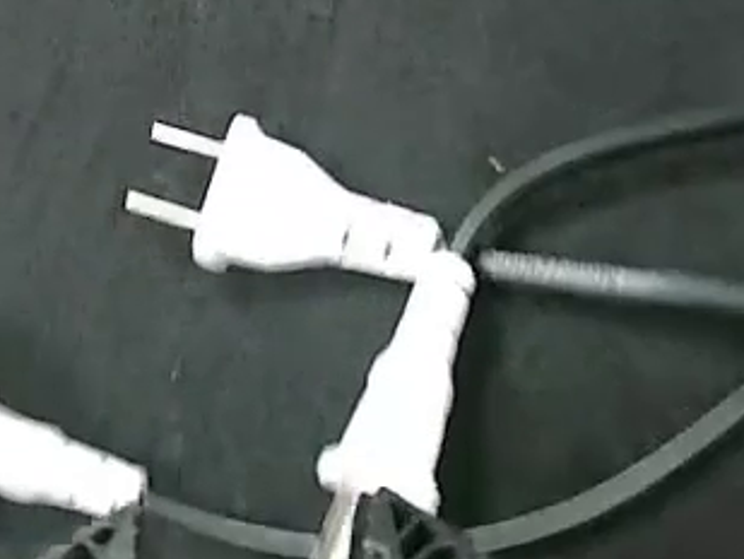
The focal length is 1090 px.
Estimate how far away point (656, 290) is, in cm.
16.6
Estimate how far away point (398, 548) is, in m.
0.121
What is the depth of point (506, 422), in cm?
17.2
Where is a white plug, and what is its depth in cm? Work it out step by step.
Location: (273, 215)
Endpoints: (250, 267), (310, 160)
Size in pixels = √((310 - 250)² + (267 - 160)²) = 123 px
Physical size ≈ 2.1 cm
Distance = focal length × physical size / size in pixels = 1090 × 2.1 / 123 = 18.6 cm
